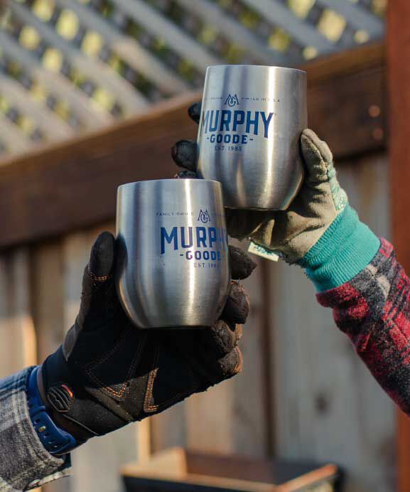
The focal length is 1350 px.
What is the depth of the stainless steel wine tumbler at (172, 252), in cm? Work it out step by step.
Opposite edges: (172, 178), (172, 327)
Physical span ≈ 10.6 cm
Apparent span = 327 − 178 = 149 px
Depth = focal length × physical span / apparent span = 1350 × 10.6 / 149 = 96.0 cm
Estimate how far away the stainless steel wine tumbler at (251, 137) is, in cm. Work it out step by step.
Opposite edges: (253, 65), (253, 210)
Physical span ≈ 10.8 cm
Apparent span = 210 − 65 = 145 px
Depth = focal length × physical span / apparent span = 1350 × 10.8 / 145 = 100.6 cm
